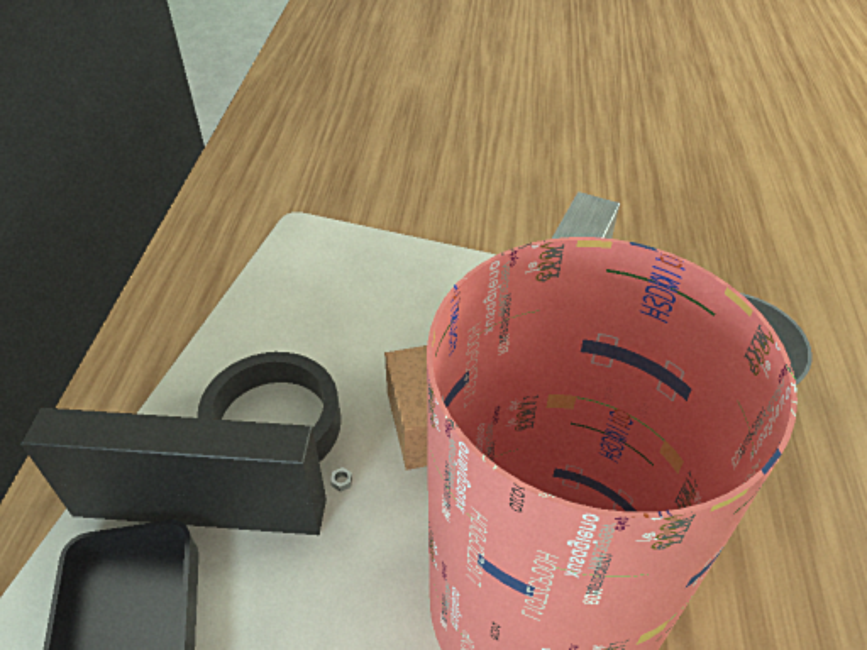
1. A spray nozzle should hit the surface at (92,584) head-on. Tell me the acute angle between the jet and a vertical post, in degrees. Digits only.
0
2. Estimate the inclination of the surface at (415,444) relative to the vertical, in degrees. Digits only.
0
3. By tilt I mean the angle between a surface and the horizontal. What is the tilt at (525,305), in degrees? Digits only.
90
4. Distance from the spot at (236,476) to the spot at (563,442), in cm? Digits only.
19.0
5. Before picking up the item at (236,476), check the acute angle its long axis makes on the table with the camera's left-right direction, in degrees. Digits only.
5
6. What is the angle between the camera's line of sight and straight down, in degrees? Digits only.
43
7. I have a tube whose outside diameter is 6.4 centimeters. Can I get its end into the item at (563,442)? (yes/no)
Yes
